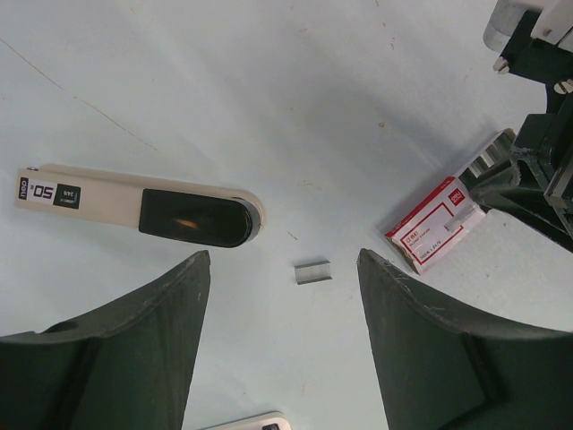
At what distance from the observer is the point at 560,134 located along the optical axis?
13.5cm

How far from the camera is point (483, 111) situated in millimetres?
265

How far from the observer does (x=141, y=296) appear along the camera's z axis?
96 millimetres

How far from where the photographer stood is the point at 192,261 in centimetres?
13.1

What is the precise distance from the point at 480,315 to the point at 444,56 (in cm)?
23.7

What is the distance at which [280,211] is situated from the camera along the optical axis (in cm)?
25.7

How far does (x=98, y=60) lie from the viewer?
23.3 cm

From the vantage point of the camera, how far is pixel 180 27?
236 millimetres

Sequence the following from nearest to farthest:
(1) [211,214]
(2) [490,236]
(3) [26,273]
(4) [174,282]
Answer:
(4) [174,282], (1) [211,214], (3) [26,273], (2) [490,236]

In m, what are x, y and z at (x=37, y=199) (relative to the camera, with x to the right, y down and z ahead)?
(-0.149, -0.011, 0.205)

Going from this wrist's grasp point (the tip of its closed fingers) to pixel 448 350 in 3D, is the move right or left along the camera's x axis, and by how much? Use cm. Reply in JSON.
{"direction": "right", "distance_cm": 3.3}

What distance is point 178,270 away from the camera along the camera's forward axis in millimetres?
121

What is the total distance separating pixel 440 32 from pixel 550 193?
17.4cm

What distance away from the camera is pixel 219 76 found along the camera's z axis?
0.795ft

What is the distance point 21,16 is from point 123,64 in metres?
0.07

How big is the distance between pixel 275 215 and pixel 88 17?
0.18 meters

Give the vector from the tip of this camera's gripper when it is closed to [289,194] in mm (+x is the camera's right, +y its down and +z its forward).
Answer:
(2, -34, 107)

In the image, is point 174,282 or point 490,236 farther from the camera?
point 490,236

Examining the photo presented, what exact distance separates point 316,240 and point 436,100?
0.14 metres

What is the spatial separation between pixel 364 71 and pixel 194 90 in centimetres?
12.2

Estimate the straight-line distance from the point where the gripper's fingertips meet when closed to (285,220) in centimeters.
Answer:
10.9

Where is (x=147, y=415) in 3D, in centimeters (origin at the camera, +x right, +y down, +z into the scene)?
(-3.5, 4.8, 8.5)

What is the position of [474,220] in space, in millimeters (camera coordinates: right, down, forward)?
(140, 2, 262)

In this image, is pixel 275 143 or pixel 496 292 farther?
pixel 496 292

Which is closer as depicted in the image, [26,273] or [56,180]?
[56,180]

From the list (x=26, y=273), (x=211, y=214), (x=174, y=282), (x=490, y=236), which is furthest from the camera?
(x=490, y=236)

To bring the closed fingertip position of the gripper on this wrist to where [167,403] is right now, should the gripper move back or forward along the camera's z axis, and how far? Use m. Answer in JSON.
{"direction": "back", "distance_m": 0.051}
